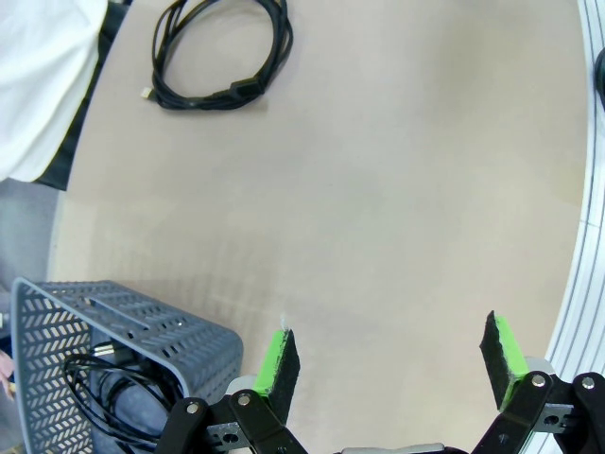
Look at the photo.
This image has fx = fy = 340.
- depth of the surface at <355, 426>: 0.304 m
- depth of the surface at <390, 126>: 0.305 m
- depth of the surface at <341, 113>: 0.315 m
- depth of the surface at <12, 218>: 1.623 m
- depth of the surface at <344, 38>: 0.316 m
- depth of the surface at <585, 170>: 0.262 m
